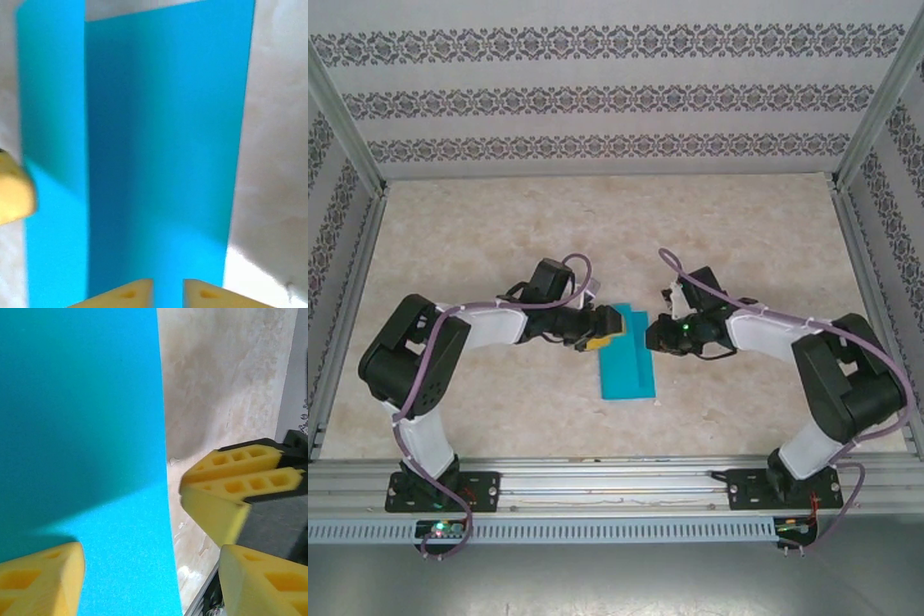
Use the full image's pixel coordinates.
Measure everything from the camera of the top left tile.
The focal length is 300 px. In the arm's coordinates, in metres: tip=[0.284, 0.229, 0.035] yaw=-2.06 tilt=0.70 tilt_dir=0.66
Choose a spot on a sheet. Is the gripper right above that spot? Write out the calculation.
Sheet: pixel (161, 150)
Spot straight below the gripper: (209, 264)
Error right in the image ≈ -0.023 m
Error up in the image ≈ 0.043 m
Image right, in the arm's axes = (cos(yaw), sin(yaw)) = (cos(-2.06), sin(-2.06)) = (-0.470, -0.883)
Image up, in the arm's axes = (-sin(yaw), cos(yaw)) = (0.883, -0.470)
Move = error right * image right + error up * image up = -0.023 * (-0.470, -0.883) + 0.043 * (0.883, -0.470) = (0.049, 0.000) m
New position = tip + move = (0.284, 0.229) + (0.049, 0.000) = (0.333, 0.229) m
Length of the move = sqrt(0.049^2 + 0.000^2) = 0.049 m
Lined up (within 0.02 m)? 0.049 >= 0.02, so no
